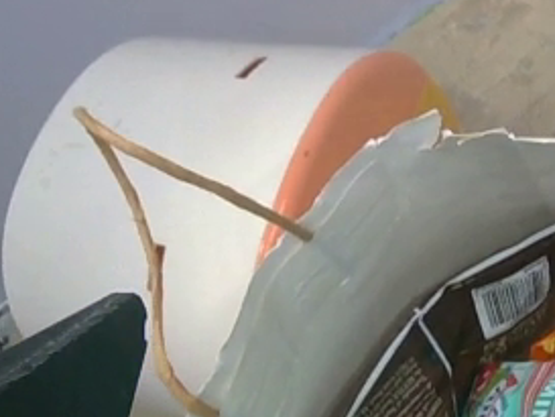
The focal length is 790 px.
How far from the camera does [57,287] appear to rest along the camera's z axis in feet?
1.412

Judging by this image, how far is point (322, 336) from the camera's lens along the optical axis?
1.026 ft

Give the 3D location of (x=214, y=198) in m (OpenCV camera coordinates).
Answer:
(-0.028, -0.005, 0.376)

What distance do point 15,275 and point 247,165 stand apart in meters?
0.153

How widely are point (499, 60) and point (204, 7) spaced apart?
0.244m

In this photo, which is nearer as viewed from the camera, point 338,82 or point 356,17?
point 338,82

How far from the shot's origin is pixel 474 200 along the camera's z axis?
33.8cm

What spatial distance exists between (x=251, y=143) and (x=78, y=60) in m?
0.290

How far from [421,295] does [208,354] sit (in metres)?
0.101

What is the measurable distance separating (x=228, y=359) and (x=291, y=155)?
4.51 inches

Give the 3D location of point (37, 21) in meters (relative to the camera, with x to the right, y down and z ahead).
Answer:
(-0.166, -0.132, 0.589)

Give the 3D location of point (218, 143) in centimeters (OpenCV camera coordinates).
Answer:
(-2.7, -3.1, 38.9)

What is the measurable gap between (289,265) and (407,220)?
6.2 cm

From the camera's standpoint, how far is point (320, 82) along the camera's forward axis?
0.390m

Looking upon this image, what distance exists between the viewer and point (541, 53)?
0.629 metres

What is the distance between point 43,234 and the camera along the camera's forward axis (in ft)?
1.418

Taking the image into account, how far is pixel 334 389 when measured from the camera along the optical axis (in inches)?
12.82

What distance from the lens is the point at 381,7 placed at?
696 mm

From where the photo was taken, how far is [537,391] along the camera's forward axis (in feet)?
1.025
